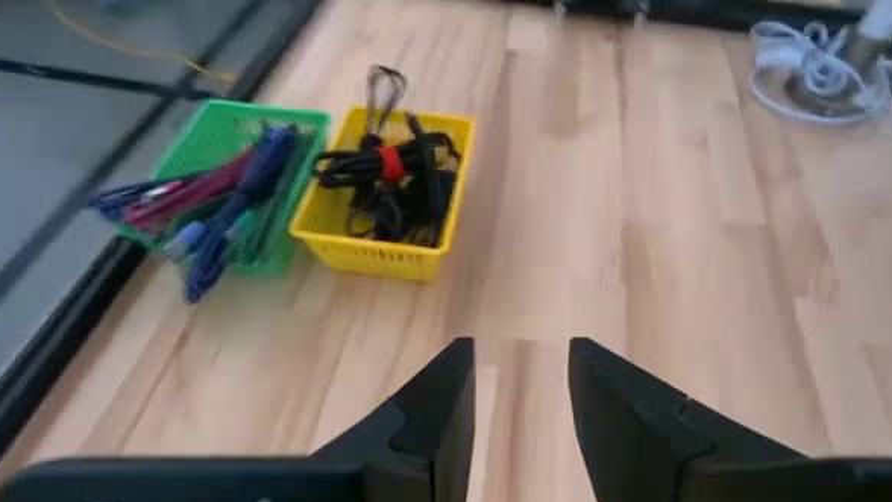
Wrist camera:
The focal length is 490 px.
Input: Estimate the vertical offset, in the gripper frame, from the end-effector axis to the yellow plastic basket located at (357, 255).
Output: down: 5.2 centimeters
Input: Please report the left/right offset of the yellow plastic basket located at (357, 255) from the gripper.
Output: left: 10.1 centimeters
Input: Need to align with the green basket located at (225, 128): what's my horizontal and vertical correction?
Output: left: 23.3 centimeters, up: 3.4 centimeters
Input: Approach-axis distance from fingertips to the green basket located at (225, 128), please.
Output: around 34.4 centimeters
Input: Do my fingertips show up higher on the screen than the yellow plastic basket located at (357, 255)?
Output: no
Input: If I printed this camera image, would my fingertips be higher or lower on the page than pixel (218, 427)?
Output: higher
